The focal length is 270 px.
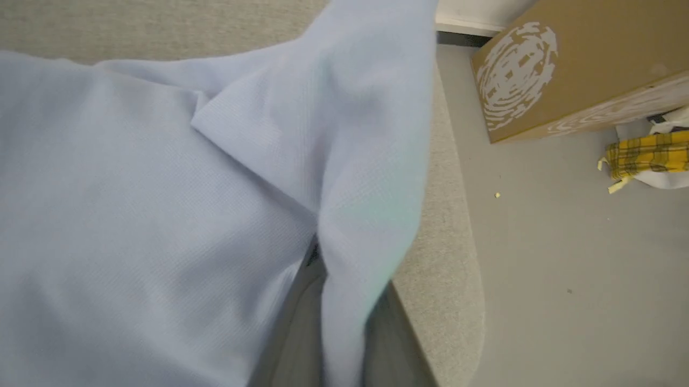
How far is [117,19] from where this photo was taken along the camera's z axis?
14.1cm

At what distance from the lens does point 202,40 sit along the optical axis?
6.12 inches

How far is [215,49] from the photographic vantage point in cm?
15.7

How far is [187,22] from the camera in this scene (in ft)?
0.507

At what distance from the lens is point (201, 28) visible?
0.157 m

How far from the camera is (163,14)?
0.150 m

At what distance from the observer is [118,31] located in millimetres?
139

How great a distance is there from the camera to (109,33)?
13.8 centimetres

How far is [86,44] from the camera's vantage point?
132 mm
